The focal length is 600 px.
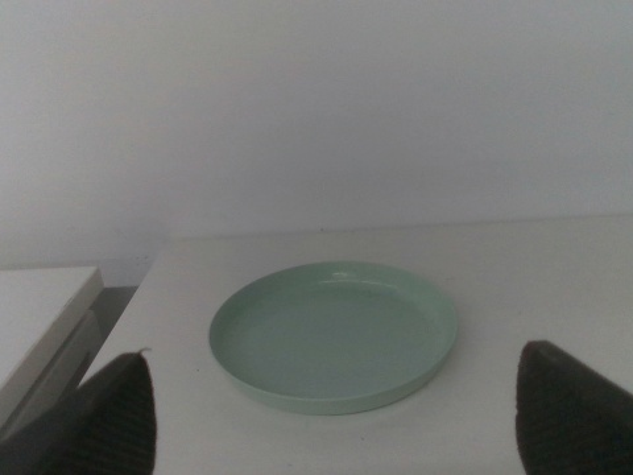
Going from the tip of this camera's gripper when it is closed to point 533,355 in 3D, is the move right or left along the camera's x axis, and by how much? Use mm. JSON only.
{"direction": "right", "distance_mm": 35}

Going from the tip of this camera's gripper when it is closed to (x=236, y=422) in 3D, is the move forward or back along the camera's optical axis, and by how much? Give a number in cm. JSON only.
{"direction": "forward", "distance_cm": 26.1}

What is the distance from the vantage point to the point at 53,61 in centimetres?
57.6

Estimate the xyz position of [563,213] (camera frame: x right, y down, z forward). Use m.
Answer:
(0.258, -0.025, 0.621)

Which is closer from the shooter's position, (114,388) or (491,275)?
(114,388)

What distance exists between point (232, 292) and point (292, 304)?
6.6 cm

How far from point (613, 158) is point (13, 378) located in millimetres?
569

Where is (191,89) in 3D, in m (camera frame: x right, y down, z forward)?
(-0.121, -0.144, 0.582)

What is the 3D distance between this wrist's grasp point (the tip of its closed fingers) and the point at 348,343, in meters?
0.330

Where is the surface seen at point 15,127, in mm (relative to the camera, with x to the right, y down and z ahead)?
(-303, -111, 607)

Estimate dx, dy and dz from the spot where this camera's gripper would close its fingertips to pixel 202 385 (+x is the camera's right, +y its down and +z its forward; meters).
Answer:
(-0.084, 0.074, 0.298)

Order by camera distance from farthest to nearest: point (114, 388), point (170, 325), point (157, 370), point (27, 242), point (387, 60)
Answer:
1. point (27, 242)
2. point (387, 60)
3. point (170, 325)
4. point (157, 370)
5. point (114, 388)

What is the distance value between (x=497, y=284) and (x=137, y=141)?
37.6 cm

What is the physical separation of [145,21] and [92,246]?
0.252m

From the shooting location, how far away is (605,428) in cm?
8.5

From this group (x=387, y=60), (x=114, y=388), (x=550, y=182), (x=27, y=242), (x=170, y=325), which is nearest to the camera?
(x=114, y=388)

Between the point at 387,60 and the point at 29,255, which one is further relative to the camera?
the point at 29,255

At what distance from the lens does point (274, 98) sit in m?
0.582

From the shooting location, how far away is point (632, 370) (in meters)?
0.392

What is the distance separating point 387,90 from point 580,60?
0.179 meters

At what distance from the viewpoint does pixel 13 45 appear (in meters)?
0.571

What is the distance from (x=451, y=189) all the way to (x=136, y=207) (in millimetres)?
334

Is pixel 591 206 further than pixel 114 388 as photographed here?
Yes

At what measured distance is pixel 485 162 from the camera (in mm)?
601

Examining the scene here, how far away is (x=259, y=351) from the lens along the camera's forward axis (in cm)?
44.4

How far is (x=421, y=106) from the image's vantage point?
579 millimetres

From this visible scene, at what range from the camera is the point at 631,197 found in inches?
23.98
